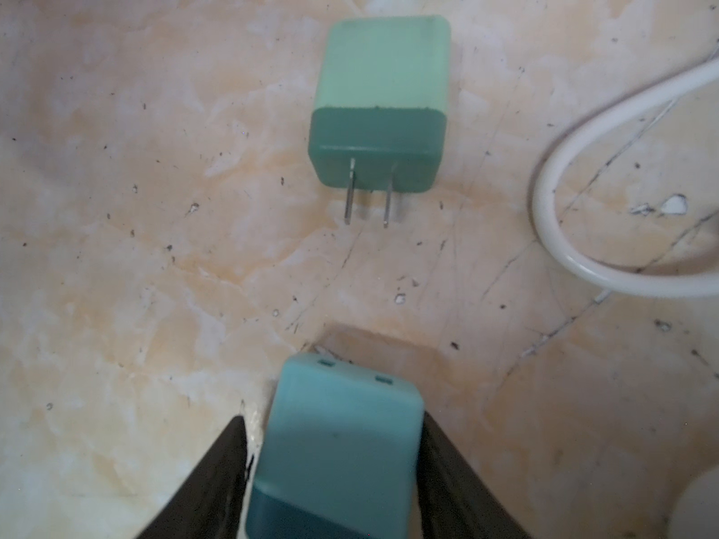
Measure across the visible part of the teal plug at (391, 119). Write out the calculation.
Real span ≈ 4.0 cm
Opposite edges: (312, 114), (445, 123)
Apparent span = √((445 - 312)² + (123 - 114)²) = 133 px
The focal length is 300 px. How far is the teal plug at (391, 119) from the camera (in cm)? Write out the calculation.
Distance from the camera = focal length · real span / apparent span = 300 · 4.0 / 133 = 9.0 cm
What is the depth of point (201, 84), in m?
0.137
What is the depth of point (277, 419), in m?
0.079
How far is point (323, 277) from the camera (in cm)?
11.2
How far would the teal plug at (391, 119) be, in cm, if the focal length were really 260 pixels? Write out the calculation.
Distance from the camera = focal length · real span / apparent span = 260 · 4.0 / 133 = 7.8 cm
